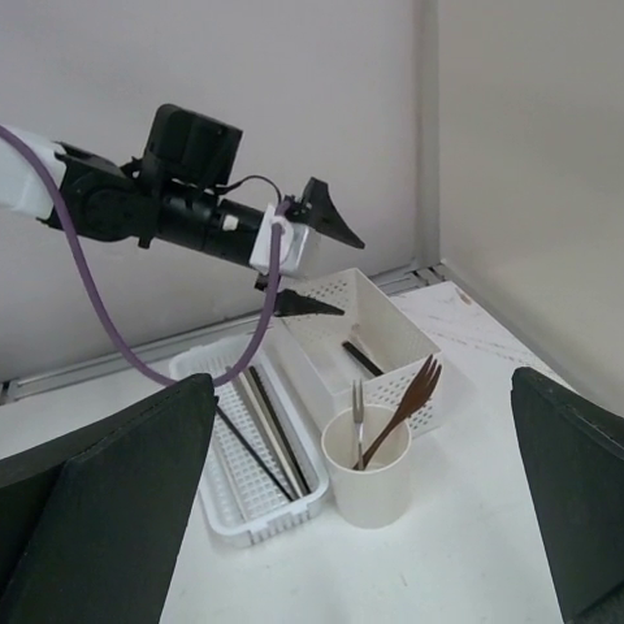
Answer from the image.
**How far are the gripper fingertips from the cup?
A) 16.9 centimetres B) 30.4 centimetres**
B)

